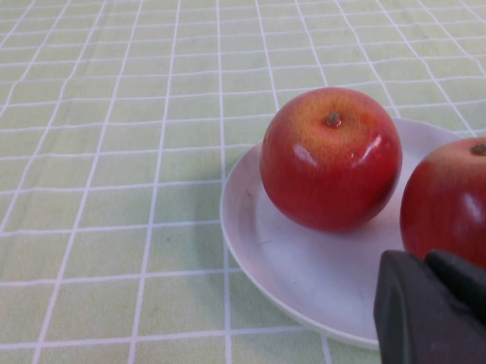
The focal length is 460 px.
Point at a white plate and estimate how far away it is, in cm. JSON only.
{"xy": [317, 276], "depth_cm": 25.8}
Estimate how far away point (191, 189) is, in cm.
32.2
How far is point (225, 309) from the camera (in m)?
0.248
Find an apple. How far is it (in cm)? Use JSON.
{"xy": [331, 155], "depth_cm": 23.2}
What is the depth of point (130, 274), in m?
0.270
